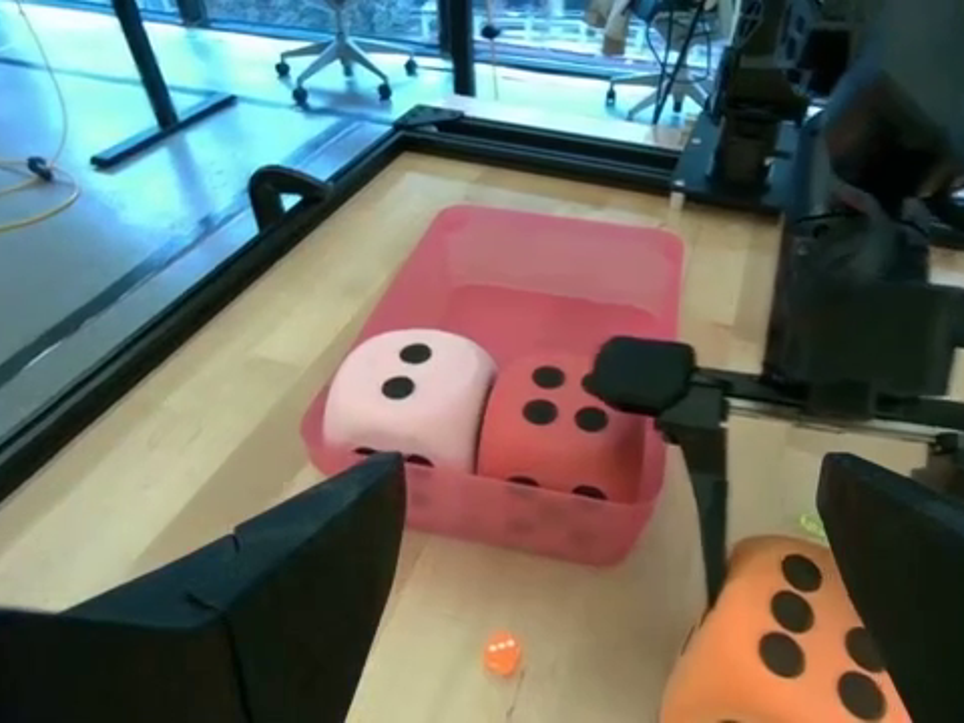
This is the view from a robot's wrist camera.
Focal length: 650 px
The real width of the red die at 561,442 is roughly 76 millimeters.
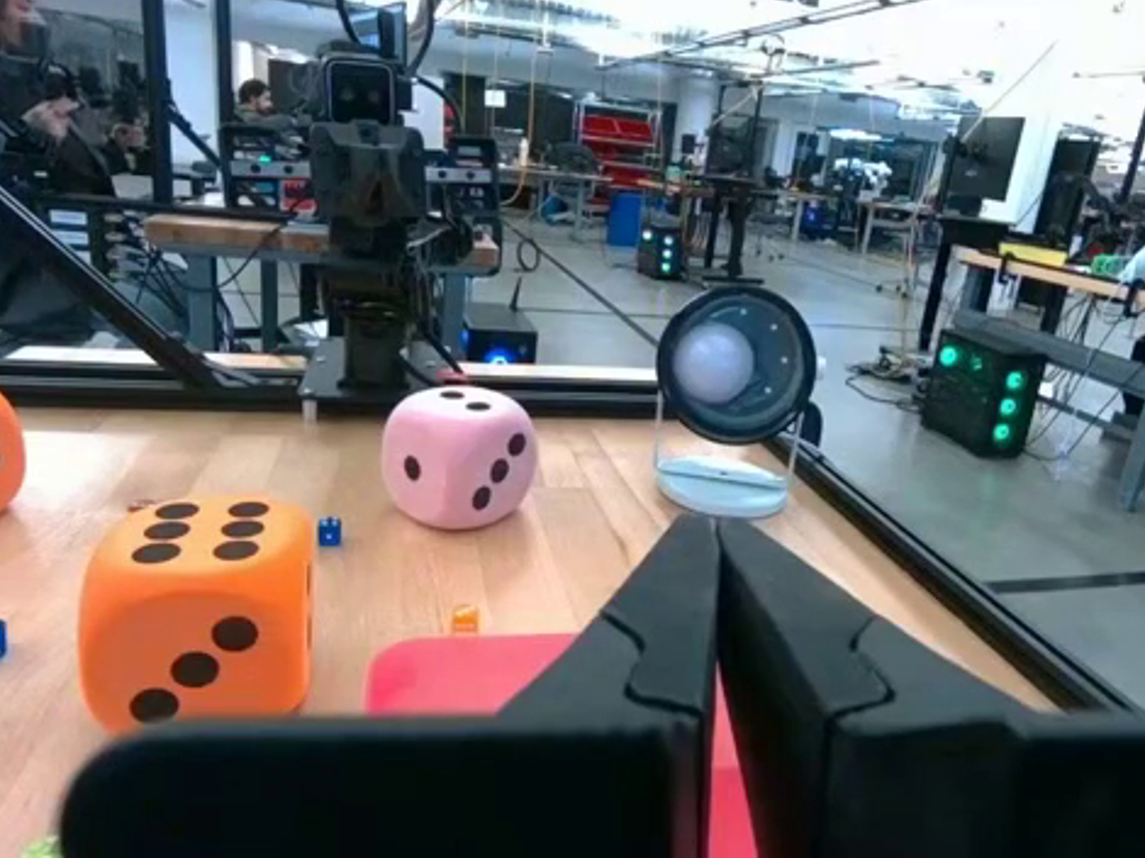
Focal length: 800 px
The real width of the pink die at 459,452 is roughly 102 millimeters.
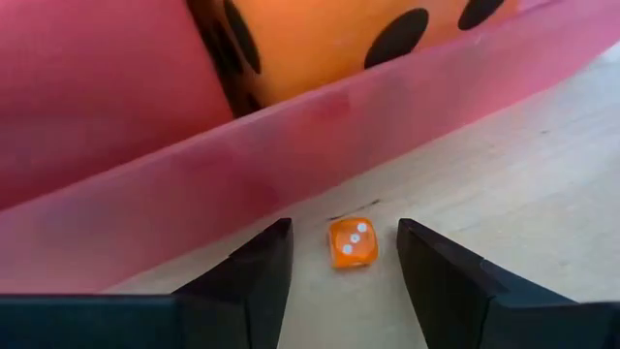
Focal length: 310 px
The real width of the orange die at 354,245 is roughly 16 millimeters.
